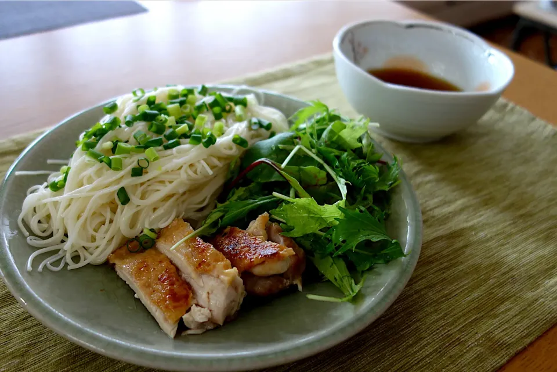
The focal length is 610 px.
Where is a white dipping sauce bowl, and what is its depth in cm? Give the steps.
Location: (423, 57)
Opposite edges: (336, 64), (505, 87)
Span in pixels = √((505 − 336)² + (87 − 64)²) = 171 px
Real span ≈ 12.0 cm
Depth = focal length × real span ÷ span in pixels = 610 × 12.0 ÷ 171 = 42.8 cm
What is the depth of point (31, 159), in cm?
34.5
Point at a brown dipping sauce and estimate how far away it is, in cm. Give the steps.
Location: (412, 79)
Opposite edges: (368, 71), (461, 89)
Span in pixels = √((461 − 368)² + (89 − 71)²) = 95 px
Real span ≈ 6.9 cm
Depth = focal length × real span ÷ span in pixels = 610 × 6.9 ÷ 95 = 44.3 cm
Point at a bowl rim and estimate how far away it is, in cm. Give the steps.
Location: (431, 26)
Opposite edges: (332, 40), (513, 70)
Span in pixels = √((513 − 332)² + (70 − 40)²) = 183 px
Real span ≈ 13.1 cm
Depth = focal length × real span ÷ span in pixels = 610 × 13.1 ÷ 183 = 43.7 cm
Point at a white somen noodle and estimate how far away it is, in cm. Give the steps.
Location: (150, 195)
Opposite edges: (27, 239), (280, 114)
Span in pixels = √((280 − 27)² + (239 − 114)²) = 282 px
Real span ≈ 15.4 cm
Depth = focal length × real span ÷ span in pixels = 610 × 15.4 ÷ 282 = 33.3 cm
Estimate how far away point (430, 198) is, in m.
0.386
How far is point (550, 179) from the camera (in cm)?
40.4
